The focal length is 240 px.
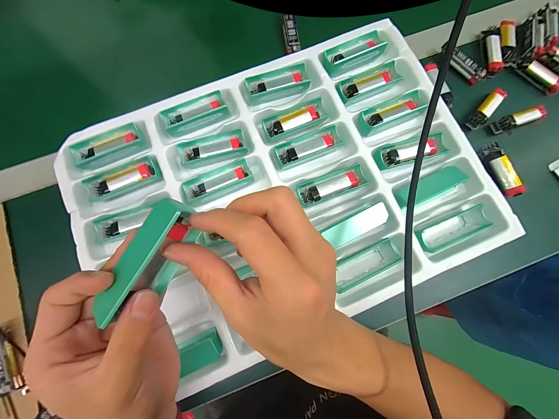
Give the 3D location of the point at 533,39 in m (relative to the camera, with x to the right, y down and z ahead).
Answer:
(0.340, -0.228, 0.320)

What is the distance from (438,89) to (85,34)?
0.848m

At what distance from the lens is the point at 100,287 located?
0.447 ft

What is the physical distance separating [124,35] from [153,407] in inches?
36.70

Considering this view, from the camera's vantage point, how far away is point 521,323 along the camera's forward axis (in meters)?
0.562

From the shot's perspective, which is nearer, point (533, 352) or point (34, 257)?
point (34, 257)

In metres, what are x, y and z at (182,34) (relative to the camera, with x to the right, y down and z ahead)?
(-0.342, -0.619, 0.843)

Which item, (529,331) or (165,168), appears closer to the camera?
(165,168)

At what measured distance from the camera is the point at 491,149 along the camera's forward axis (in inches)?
11.69

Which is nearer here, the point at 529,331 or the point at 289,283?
the point at 289,283

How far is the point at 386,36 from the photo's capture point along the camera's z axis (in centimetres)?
31.6

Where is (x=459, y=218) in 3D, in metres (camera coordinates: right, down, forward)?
(0.219, 0.010, 0.291)

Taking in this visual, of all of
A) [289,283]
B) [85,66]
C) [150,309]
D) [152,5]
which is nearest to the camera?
[289,283]

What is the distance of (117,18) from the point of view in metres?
0.678

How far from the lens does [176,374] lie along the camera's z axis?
0.640ft

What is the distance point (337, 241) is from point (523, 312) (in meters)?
0.568

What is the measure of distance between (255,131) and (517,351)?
911 millimetres

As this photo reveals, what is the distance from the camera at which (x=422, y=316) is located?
1018 mm

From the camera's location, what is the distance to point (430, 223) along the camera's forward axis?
0.877 ft

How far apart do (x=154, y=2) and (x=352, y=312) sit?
99.8cm

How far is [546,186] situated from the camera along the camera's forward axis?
0.989ft

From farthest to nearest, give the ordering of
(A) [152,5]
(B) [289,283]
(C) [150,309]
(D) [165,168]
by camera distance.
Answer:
(A) [152,5] > (D) [165,168] > (C) [150,309] > (B) [289,283]

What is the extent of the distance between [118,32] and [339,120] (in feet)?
2.589
